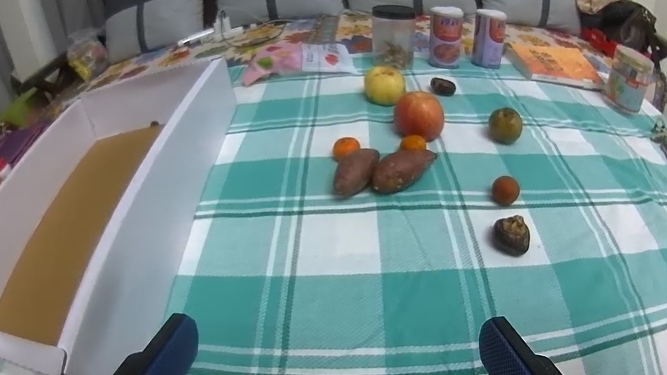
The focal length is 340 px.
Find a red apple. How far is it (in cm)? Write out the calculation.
Location: (419, 113)
Edge pixels: (394, 110), (444, 119)
Span in the image = sqrt((444 - 394)^2 + (119 - 110)^2) = 51 px
True span: about 6.4 cm
Distance = focal length * true span / span in the image = 340 * 6.4 / 51 = 42.7 cm
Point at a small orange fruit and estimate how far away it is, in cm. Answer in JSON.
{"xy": [345, 145], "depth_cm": 40.2}
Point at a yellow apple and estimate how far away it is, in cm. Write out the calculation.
Location: (385, 83)
Edge pixels: (364, 85), (405, 85)
Span in the image = 405 - 364 = 41 px
True span: about 6.1 cm
Distance = focal length * true span / span in the image = 340 * 6.1 / 41 = 50.6 cm
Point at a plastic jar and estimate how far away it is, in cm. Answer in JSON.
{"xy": [391, 21], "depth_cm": 54.3}
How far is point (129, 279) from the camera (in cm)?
23.4
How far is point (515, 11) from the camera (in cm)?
113.3
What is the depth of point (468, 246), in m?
0.309
